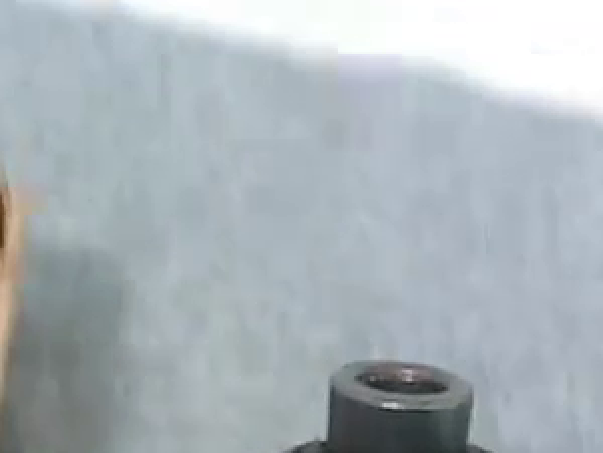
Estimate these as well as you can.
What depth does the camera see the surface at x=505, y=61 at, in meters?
0.381

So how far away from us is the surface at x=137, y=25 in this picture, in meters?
0.384

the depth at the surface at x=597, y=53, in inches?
14.9

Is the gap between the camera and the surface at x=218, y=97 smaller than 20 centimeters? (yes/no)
No.

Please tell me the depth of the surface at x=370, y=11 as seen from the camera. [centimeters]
37.2

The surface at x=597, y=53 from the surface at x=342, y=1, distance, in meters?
0.109

